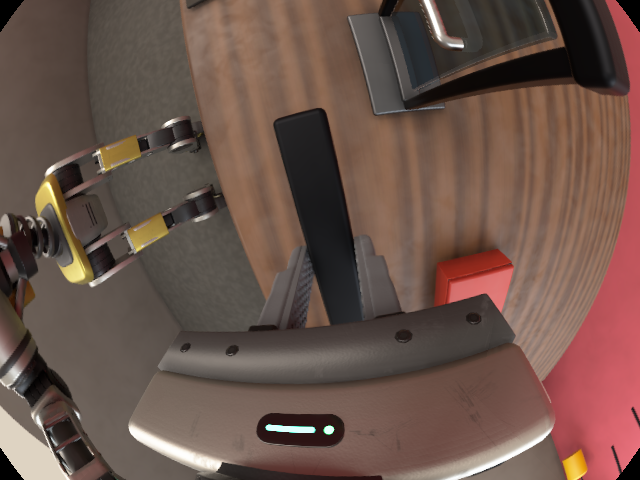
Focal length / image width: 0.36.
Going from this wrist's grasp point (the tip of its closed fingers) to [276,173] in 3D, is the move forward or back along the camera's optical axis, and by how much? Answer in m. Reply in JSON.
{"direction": "forward", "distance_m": 0.130}

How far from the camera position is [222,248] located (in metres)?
1.26

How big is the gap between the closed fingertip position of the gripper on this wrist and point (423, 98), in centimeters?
16.1

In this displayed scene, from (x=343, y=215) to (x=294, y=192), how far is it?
31mm

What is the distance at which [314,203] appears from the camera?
12.8 centimetres

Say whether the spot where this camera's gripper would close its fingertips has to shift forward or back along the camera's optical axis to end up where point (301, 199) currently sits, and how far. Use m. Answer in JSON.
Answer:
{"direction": "back", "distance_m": 0.024}

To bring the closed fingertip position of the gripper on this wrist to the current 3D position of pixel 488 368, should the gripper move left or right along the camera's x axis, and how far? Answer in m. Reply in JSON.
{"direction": "right", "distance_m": 0.029}

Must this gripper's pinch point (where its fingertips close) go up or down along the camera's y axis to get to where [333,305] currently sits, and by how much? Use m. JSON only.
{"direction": "down", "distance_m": 0.038}

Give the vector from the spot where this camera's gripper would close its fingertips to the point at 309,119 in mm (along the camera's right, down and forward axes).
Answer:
(-14, -72, -44)

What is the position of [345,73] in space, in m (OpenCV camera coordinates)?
(0.030, -0.197, 0.221)

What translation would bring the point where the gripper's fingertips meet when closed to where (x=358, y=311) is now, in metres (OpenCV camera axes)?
(0.019, 0.043, 0.009)

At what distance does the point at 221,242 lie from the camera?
124.0 centimetres

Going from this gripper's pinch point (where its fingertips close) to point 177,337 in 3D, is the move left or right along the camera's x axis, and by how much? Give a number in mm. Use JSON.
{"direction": "left", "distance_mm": 63}

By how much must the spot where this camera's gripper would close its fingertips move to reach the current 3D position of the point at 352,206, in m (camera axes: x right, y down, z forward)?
(0.033, -0.053, 0.143)

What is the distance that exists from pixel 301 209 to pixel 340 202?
2.3cm

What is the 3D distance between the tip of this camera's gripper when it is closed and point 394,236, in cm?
18.4

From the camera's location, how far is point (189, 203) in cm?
60.4

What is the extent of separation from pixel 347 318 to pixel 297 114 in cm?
14.1

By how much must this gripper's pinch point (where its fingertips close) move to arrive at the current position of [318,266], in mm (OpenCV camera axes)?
(-10, 8, -6)

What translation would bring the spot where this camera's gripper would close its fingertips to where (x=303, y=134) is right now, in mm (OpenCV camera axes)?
(-18, -65, -40)
